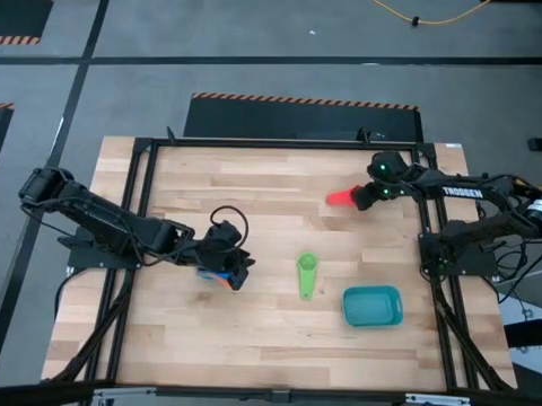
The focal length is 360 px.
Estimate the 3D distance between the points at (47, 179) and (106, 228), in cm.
21.1
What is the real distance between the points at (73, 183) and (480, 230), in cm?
86.7
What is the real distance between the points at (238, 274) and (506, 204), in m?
0.557
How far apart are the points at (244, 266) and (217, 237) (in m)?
0.092
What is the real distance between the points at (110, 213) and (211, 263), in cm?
21.9
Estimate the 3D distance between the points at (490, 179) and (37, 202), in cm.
90.0
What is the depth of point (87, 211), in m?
0.678
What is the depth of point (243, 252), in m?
0.902
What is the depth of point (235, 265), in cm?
79.5
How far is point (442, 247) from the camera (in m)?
0.933
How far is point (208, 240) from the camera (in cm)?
71.6
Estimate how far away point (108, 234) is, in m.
0.888
